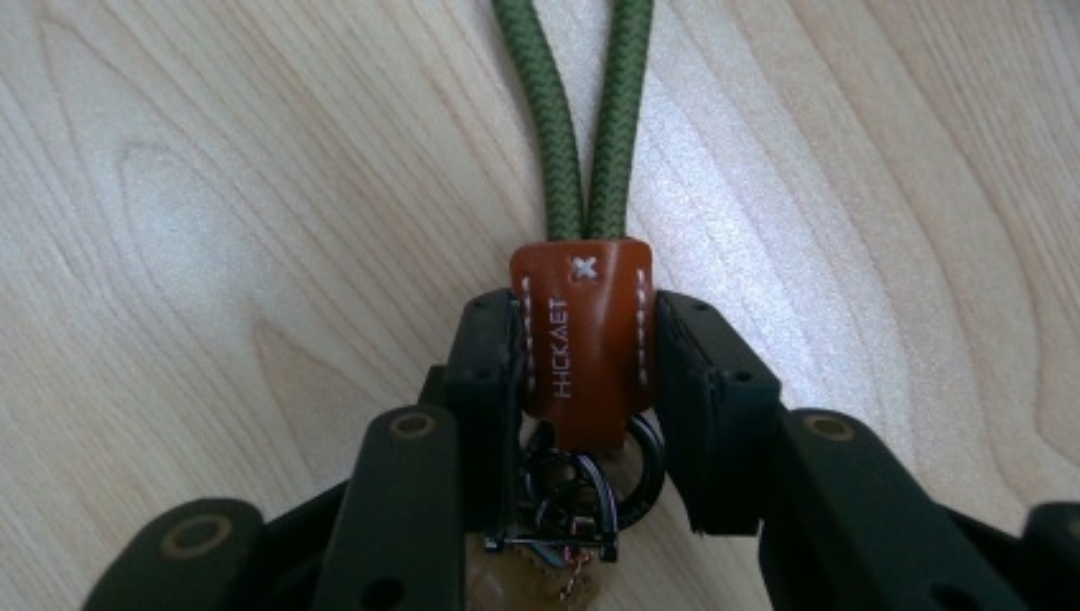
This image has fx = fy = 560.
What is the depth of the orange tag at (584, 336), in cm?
8.7
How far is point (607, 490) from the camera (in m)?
0.09
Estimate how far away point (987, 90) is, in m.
0.10
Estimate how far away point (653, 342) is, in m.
0.09
